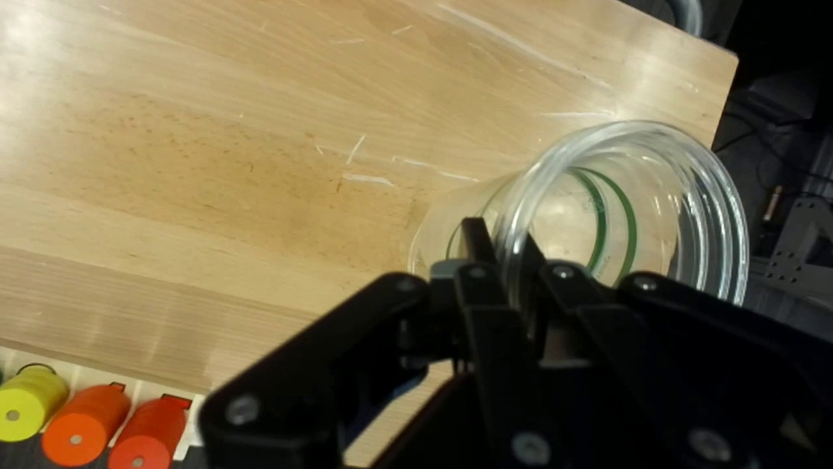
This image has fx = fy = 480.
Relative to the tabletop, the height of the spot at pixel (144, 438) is 7.4 centimeters.
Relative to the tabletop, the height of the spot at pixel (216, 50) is 0.0 centimeters.
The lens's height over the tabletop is 38.8 centimeters.
